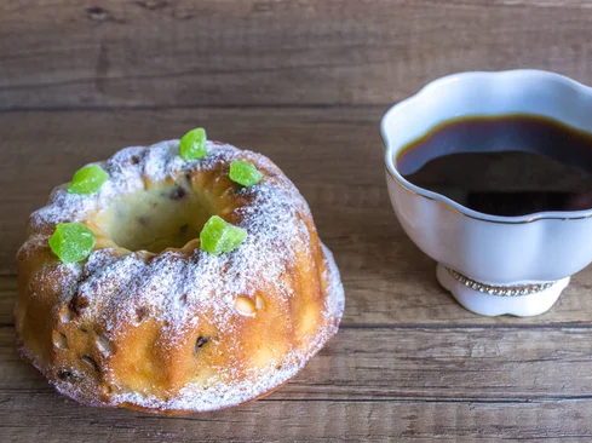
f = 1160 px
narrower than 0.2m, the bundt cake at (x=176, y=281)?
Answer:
Yep
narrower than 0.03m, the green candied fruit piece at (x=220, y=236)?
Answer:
Yep
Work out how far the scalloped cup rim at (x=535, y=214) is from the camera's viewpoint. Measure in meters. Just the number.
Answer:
0.379
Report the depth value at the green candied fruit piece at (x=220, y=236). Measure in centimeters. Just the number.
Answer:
39.5
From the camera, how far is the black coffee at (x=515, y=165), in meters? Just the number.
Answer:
0.429
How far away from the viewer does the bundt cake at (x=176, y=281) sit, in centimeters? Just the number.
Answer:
39.3
